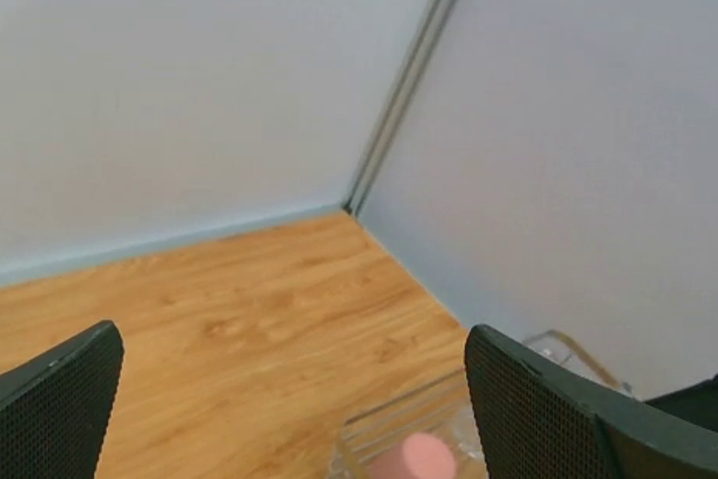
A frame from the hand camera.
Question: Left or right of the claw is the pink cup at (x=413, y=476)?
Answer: Right.

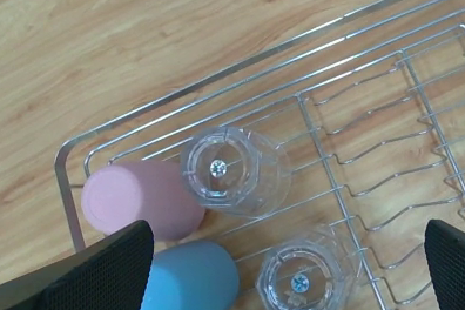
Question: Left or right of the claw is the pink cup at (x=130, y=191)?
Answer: Left.

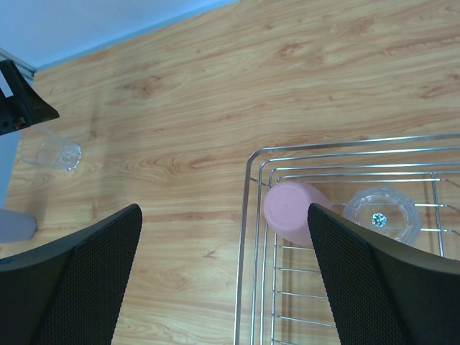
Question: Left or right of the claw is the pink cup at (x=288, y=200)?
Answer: Right.

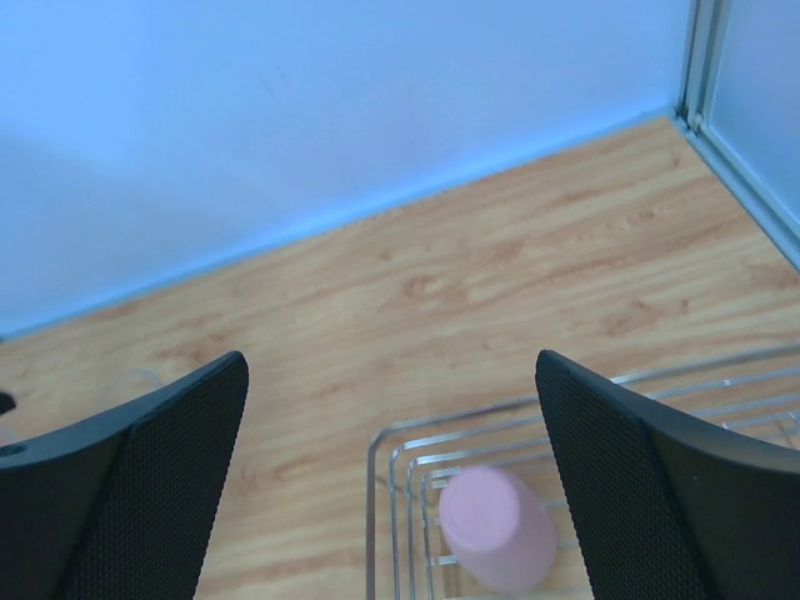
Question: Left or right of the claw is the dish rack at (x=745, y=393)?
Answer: Right.

